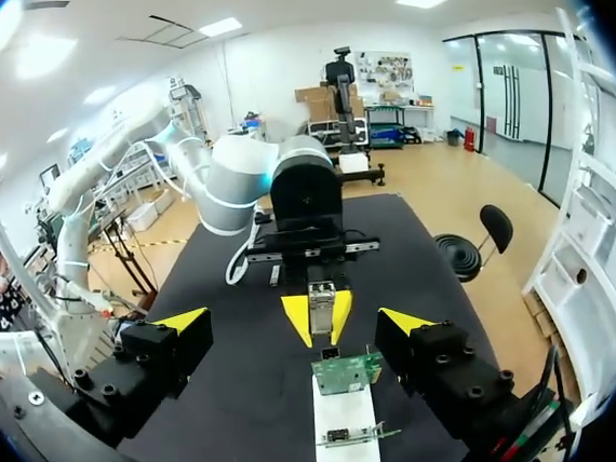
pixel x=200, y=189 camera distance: 0.38 m
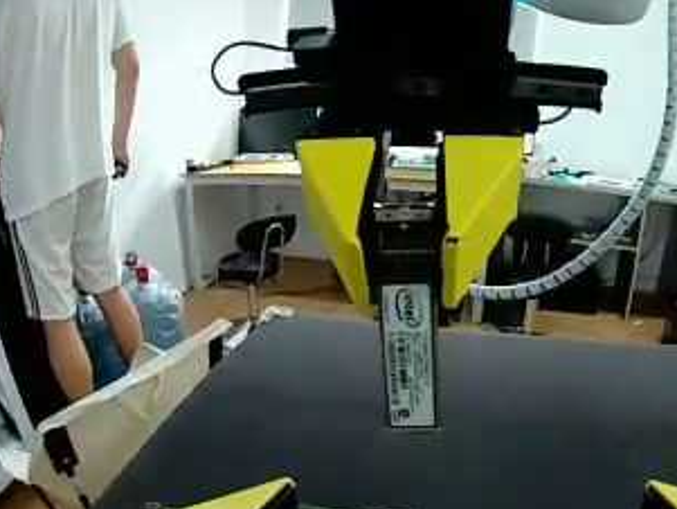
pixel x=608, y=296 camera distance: 2.40 m
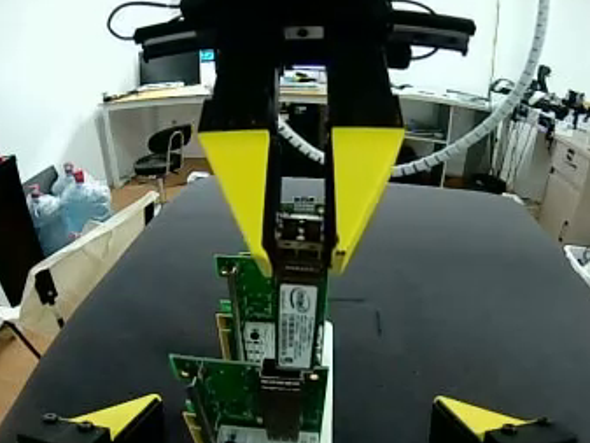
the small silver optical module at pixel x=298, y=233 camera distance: 0.12 m
